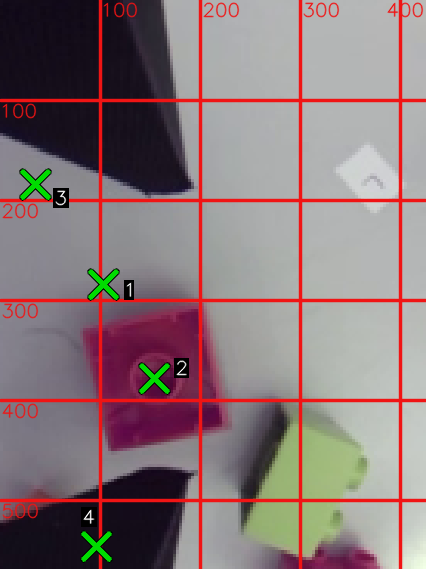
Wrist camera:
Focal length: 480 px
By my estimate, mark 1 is 5.6 inches from the camera.
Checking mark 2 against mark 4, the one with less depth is mark 4.
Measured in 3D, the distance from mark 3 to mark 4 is 4.4 inches.
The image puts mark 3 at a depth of 5.8 inches.
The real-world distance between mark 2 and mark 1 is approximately 1.4 inches.
